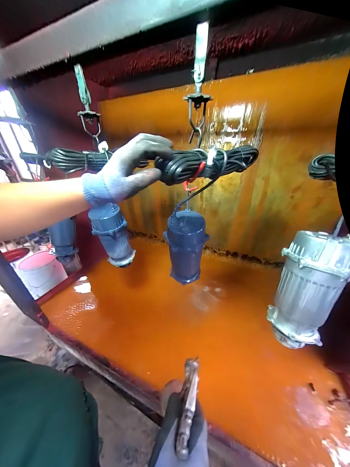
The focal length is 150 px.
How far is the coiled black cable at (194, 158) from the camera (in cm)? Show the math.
Endpoints: (155, 166), (259, 152)
Real size ≈ 26.2 cm
Apparent size = √((259 - 155)² + (166 - 152)²) = 105 px
Depth = focal length · real size / apparent size = 150 · 26.2 / 105 = 37.4 cm
